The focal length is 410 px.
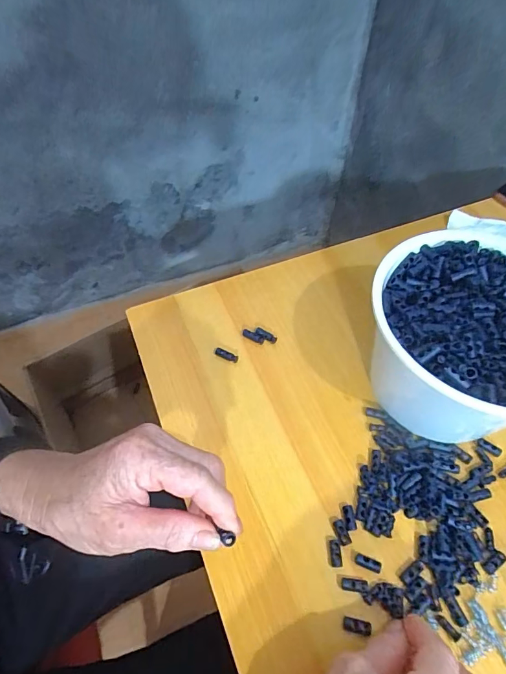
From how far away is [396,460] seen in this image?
13.43 inches

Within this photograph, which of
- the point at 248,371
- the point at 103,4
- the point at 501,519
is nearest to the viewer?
the point at 501,519

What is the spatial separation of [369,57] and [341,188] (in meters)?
0.302

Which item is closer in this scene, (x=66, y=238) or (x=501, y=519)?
(x=501, y=519)

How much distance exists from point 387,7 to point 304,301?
691 mm

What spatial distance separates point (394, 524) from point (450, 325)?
0.159 m

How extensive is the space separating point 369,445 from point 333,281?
0.647 ft

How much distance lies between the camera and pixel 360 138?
0.951 metres

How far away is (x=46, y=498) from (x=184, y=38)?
32.78 inches

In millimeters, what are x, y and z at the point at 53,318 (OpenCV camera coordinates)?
(-517, -48, 1054)

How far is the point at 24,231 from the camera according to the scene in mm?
868

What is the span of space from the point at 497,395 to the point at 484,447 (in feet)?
0.351

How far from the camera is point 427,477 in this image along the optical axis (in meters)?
0.330

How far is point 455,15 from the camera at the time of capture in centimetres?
63.2

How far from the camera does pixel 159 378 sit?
399 millimetres

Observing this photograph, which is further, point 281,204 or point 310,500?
point 281,204

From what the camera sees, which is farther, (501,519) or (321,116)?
(321,116)

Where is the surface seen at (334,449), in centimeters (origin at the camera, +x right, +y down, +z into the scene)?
(7.1, 9.8, 35.5)

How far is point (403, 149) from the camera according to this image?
2.674 ft

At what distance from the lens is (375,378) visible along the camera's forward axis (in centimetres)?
38.0

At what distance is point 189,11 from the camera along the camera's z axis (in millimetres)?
717

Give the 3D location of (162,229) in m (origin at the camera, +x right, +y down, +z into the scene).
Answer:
(-0.222, -0.261, 0.993)

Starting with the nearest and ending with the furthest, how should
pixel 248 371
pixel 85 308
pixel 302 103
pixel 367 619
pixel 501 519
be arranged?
pixel 367 619 → pixel 501 519 → pixel 248 371 → pixel 302 103 → pixel 85 308
